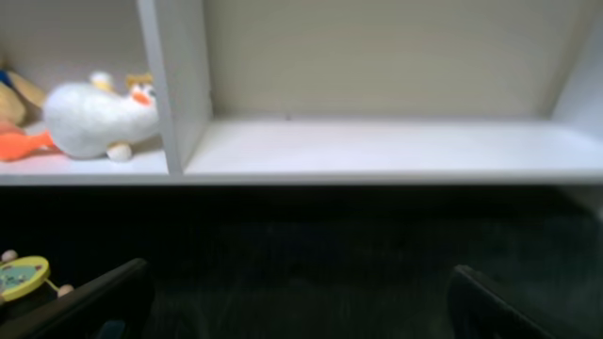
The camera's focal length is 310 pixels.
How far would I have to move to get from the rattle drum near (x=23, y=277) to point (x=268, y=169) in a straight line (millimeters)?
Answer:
242 mm
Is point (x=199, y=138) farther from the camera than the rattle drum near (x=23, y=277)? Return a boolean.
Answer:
True
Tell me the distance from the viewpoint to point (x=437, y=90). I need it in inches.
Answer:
18.8 in
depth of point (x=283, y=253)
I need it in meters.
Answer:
0.339 m
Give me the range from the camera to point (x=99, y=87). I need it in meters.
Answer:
0.312 m
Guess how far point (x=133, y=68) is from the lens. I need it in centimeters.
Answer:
41.0 cm
